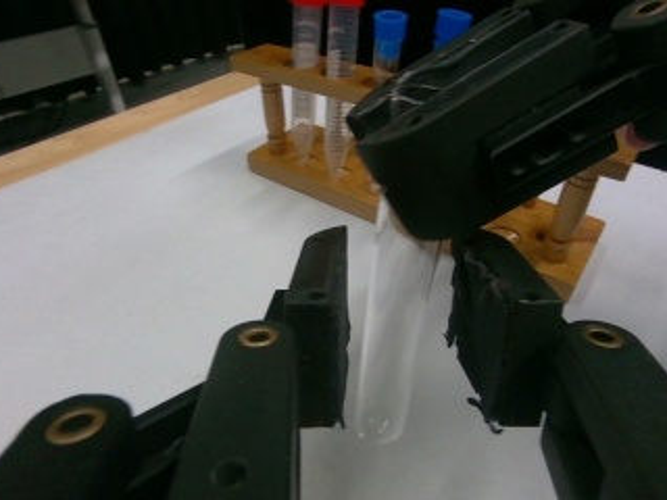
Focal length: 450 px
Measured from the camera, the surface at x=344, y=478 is 0.175 meters away.
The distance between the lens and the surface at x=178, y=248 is 0.283 meters.
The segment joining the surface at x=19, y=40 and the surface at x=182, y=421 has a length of 1.749 meters.
